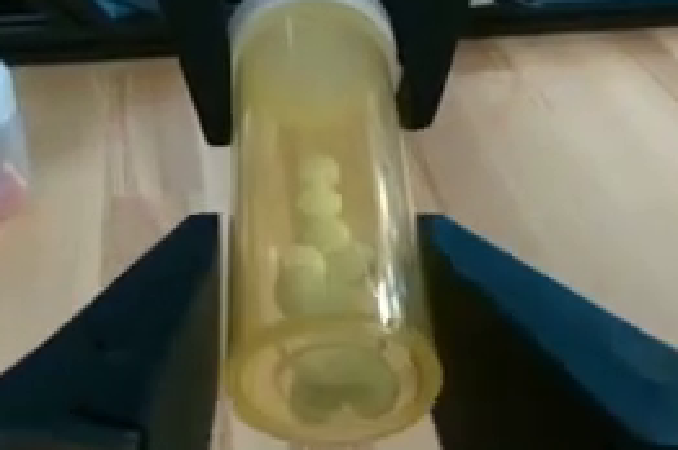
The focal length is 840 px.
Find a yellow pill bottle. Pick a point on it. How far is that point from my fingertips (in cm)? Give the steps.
Where the fingertips would meet: pixel (334, 254), depth ≈ 10.9 cm
Yellow pill bottle: pixel (329, 371), depth ≈ 8.9 cm
Forward = object depth - fingertip depth = 8.9 - 10.9 = -2.0 cm
Right of the fingertips ≈ -0.2 cm
Down from the fingertips ≈ 0.9 cm
Total distance = √(forward² + right² + down²) = √((-2.0)² + (-0.2)² + 0.9²) = 2.2 cm
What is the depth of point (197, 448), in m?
0.081
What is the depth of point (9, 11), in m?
0.461
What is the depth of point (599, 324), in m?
0.074
